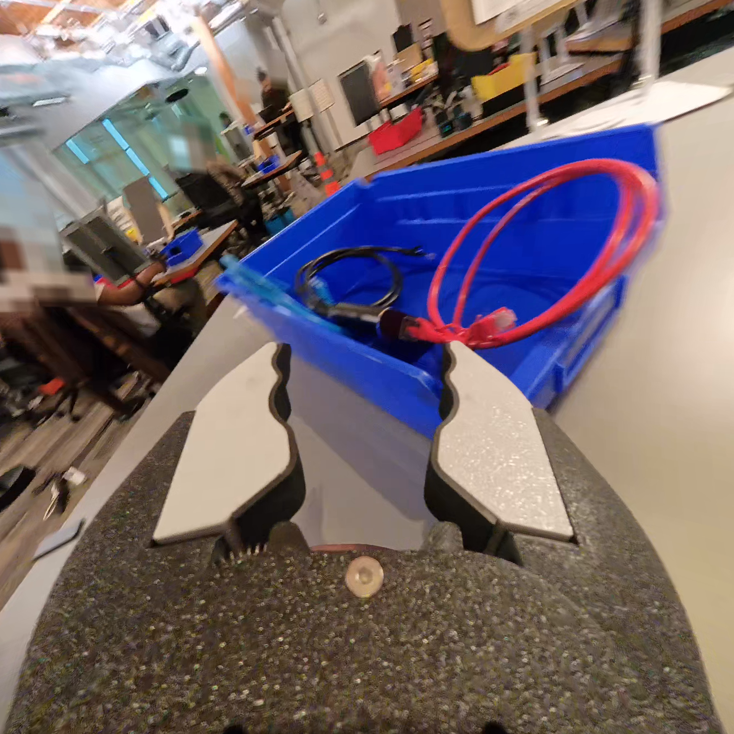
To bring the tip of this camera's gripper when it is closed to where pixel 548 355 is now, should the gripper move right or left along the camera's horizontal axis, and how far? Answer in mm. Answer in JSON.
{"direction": "right", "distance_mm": 88}

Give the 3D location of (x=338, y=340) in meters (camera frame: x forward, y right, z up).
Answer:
(0.169, -0.015, 0.015)

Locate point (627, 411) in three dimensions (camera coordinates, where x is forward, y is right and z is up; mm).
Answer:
(174, 147, -25)

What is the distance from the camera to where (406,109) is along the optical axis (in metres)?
3.818

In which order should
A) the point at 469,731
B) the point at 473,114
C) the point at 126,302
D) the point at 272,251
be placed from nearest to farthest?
1. the point at 469,731
2. the point at 272,251
3. the point at 473,114
4. the point at 126,302

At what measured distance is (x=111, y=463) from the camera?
1.120 feet

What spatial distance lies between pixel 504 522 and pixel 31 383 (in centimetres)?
363.3

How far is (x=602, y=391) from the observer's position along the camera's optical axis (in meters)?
0.187

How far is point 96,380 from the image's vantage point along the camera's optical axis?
1.899 metres

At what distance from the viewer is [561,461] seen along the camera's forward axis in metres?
0.074

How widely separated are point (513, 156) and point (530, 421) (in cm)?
24.4

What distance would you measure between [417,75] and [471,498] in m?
4.513

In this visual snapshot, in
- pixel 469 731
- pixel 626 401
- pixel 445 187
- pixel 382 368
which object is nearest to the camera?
pixel 469 731

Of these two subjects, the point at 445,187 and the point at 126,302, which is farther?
the point at 126,302

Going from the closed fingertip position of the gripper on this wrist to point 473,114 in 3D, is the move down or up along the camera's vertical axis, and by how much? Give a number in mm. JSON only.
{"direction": "up", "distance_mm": 1160}

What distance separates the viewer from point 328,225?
0.357 m

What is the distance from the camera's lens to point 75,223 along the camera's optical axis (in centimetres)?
145.3

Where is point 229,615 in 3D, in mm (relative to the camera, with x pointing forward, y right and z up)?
(45, -20, -37)

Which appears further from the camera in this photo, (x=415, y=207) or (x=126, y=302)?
(x=126, y=302)

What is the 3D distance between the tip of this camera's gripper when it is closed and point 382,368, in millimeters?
14

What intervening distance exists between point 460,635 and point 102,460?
2736 millimetres

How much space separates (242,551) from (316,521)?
0.491 feet

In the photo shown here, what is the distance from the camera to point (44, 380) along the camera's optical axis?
8.035 feet

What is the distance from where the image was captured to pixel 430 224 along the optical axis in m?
0.323

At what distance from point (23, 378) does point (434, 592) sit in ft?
12.058

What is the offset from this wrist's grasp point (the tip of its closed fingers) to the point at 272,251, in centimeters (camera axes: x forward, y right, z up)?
(18.4, -10.0, 11.3)

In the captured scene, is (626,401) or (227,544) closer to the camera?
(227,544)
